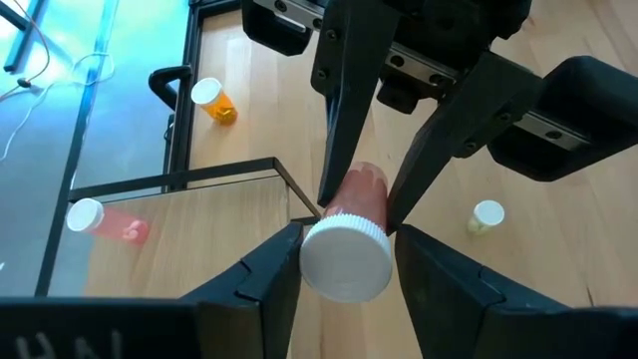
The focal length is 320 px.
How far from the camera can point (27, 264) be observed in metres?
1.39

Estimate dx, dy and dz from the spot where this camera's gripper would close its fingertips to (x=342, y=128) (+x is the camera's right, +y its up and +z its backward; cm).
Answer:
(-0.2, 4.2, -2.5)

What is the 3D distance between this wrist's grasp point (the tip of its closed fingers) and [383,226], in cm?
1.3

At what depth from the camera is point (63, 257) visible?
4.484 feet

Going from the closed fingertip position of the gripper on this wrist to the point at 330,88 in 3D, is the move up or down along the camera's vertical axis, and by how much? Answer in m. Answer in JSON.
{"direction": "up", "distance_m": 0.069}

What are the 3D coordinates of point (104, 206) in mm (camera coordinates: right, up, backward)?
(-176, -20, -258)

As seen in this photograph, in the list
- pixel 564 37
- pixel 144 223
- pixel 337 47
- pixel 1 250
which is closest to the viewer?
pixel 337 47

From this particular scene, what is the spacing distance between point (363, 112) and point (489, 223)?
0.845 ft

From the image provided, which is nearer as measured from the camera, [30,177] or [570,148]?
[570,148]

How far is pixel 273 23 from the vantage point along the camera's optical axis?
0.598ft

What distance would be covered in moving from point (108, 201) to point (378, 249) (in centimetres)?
29.0

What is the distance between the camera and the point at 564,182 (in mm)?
387

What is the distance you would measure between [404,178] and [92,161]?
71.73 inches

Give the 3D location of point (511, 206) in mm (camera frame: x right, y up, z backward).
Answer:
(231, -29, -389)

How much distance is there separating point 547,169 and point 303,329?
1.028 ft

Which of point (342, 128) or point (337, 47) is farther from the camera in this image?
point (337, 47)

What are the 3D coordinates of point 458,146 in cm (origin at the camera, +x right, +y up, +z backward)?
(5.9, 1.6, -14.0)

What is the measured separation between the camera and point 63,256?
1369 millimetres

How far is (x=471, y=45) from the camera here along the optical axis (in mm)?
154

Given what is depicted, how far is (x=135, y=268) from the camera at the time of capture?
0.29m

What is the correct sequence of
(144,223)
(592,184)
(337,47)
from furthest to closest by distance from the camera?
(592,184)
(144,223)
(337,47)

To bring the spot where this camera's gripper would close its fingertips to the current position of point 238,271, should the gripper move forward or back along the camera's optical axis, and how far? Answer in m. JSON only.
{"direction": "back", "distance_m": 0.040}

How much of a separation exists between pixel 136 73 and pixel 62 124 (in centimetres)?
46.4

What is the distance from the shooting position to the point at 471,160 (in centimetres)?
42.3

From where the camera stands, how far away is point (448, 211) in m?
0.40

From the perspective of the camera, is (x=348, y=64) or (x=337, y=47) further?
(x=337, y=47)

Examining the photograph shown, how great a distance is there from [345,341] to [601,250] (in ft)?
0.99
